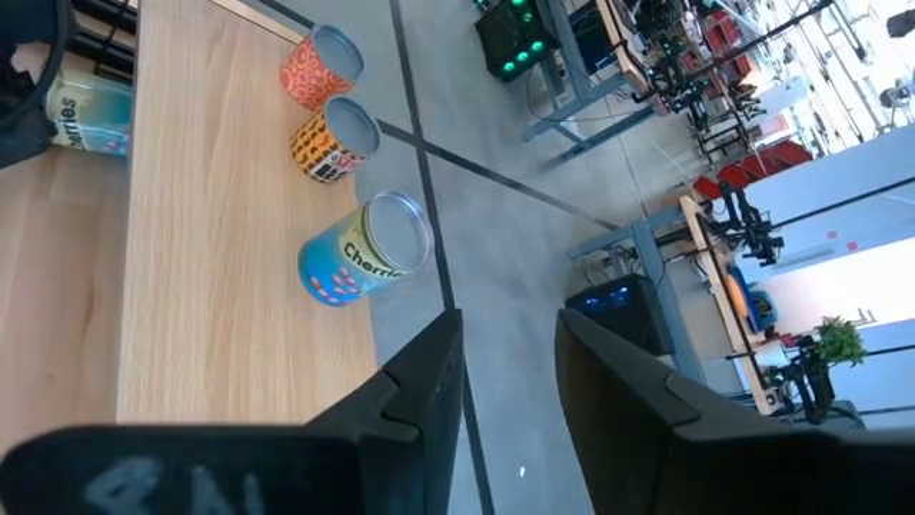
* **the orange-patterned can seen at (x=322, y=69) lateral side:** Left
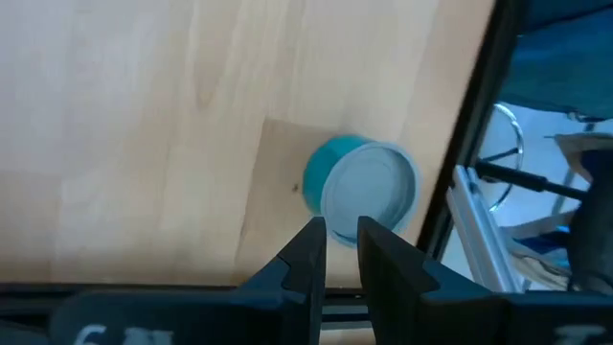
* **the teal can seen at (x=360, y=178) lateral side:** Right
